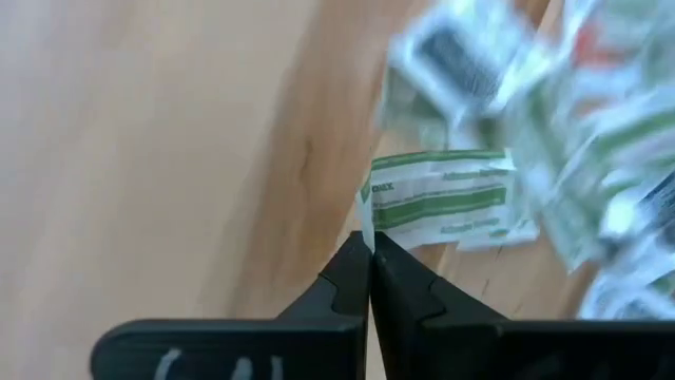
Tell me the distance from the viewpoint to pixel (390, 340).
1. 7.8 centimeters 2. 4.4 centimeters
1
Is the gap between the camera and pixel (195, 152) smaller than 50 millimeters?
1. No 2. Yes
1
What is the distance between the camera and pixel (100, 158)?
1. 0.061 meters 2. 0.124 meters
2
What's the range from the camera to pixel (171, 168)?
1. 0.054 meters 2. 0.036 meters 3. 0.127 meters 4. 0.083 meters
3
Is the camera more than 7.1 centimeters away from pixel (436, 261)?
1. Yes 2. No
1
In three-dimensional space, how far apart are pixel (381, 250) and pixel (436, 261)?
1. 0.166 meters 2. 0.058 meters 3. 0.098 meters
2
